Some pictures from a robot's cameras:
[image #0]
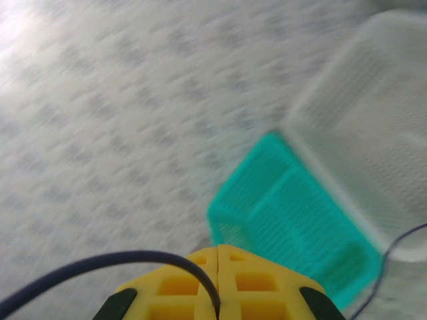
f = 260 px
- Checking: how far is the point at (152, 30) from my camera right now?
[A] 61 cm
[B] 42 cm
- [B]
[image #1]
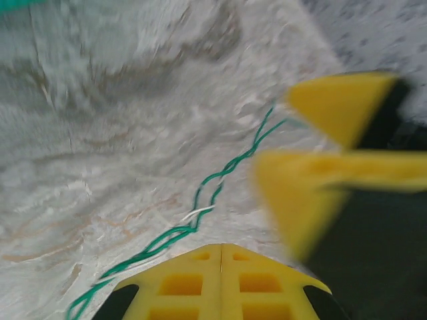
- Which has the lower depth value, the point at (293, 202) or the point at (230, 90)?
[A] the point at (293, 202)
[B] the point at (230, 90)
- [A]
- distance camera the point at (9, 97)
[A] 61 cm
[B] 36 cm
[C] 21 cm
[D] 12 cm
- [C]
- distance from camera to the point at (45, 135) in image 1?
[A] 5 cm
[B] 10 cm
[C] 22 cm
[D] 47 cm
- [C]
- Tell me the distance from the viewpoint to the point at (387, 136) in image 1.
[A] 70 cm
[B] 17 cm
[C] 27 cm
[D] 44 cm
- [B]
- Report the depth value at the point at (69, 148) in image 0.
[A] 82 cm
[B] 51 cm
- [B]
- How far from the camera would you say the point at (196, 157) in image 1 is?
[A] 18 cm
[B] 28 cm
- [B]
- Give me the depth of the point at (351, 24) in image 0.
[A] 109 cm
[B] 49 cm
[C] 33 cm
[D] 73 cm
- [B]
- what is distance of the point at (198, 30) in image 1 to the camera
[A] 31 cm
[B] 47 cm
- [A]
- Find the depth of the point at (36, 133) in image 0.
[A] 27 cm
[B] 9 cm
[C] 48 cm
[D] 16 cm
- [C]
